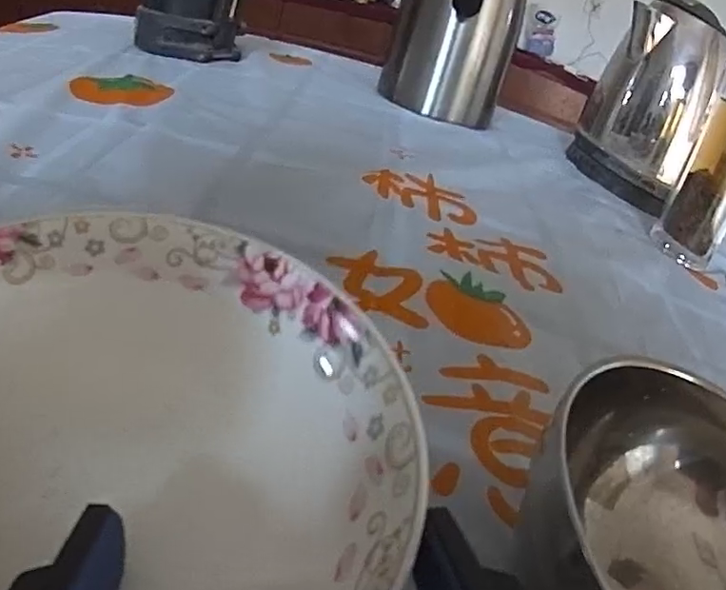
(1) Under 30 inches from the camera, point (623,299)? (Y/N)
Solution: Y
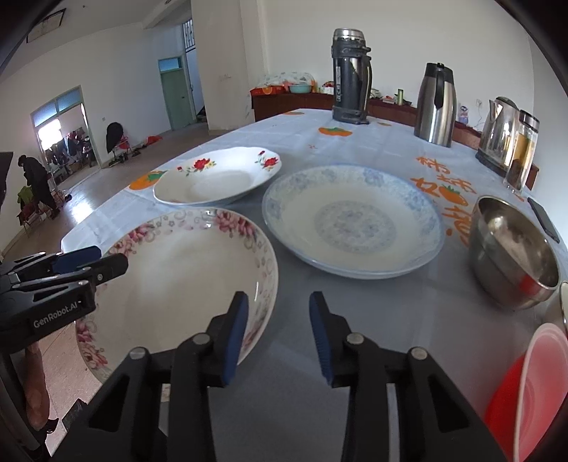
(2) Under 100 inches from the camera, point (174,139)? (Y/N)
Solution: N
